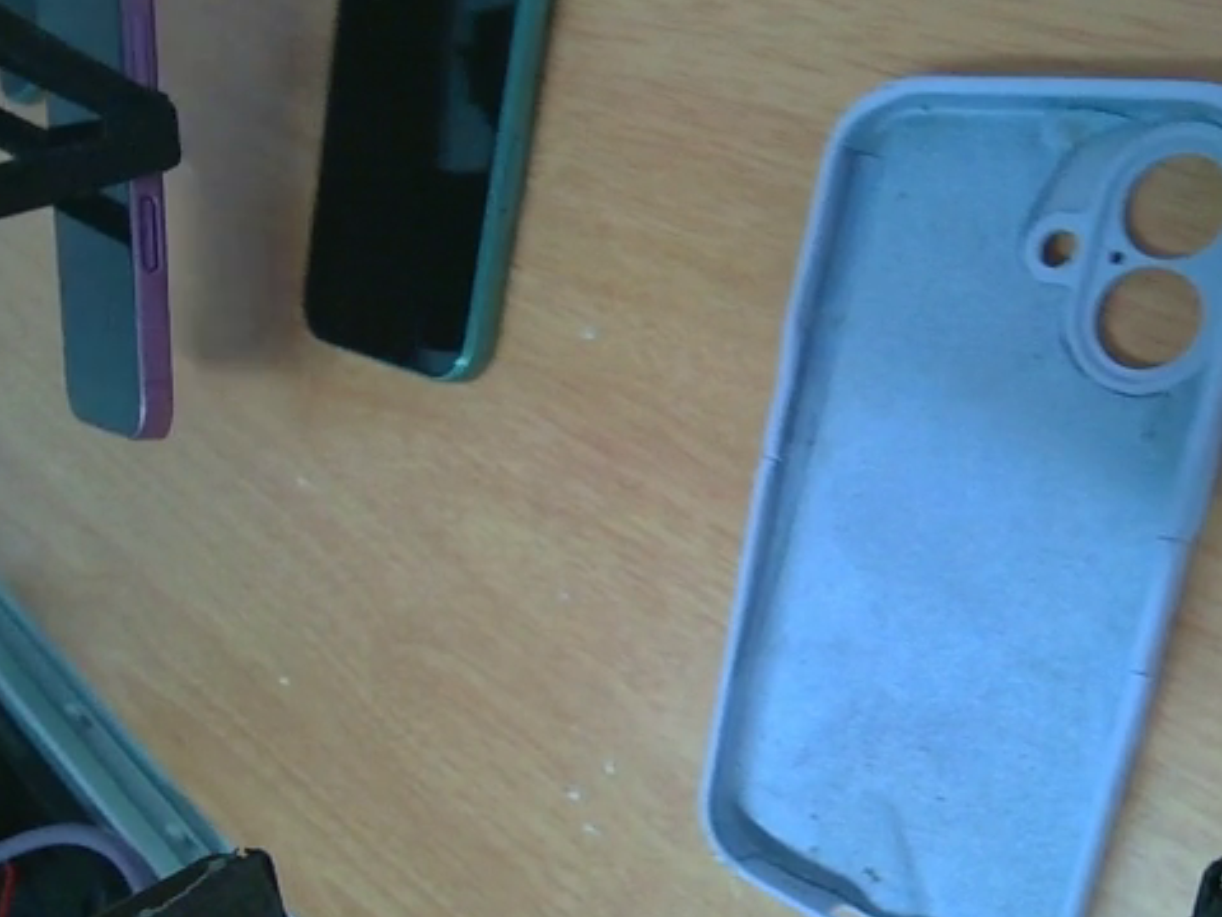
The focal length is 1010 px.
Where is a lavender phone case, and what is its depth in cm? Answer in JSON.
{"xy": [983, 490], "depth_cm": 17.4}
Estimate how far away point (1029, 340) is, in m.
0.169
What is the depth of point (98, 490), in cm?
35.8
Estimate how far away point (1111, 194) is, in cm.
16.1
